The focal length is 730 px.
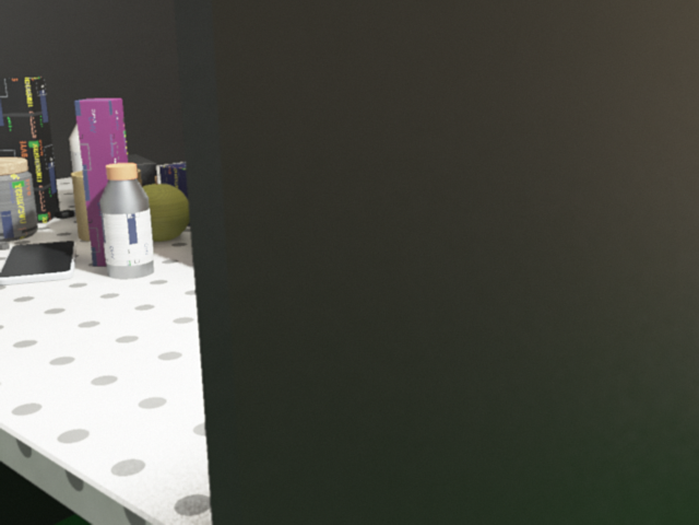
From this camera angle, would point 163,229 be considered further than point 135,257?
Yes

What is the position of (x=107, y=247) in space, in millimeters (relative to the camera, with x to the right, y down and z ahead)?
(-252, -15, 763)

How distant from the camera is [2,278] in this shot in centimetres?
74.9

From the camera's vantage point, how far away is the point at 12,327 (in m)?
0.630

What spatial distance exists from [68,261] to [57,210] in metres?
0.319

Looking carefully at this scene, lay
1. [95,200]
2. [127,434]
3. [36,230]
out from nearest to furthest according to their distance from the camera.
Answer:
1. [127,434]
2. [95,200]
3. [36,230]

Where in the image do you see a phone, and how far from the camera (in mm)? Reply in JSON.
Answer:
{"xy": [38, 263], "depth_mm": 803}

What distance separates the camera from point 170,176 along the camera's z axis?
39.64 inches

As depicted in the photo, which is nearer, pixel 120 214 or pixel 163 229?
pixel 120 214

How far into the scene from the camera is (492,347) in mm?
440

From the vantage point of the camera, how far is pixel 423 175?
0.354 metres

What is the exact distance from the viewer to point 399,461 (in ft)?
1.245

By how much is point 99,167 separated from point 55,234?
23.4 cm

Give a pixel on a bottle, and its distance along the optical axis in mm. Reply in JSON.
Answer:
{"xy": [126, 224], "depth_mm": 751}

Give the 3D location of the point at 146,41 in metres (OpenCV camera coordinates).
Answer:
(-0.427, -0.467, 1.546)

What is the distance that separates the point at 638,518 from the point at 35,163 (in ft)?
2.881

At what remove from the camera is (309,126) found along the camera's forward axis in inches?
11.34

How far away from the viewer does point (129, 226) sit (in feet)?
2.469

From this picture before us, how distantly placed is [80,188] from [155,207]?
11.1 centimetres
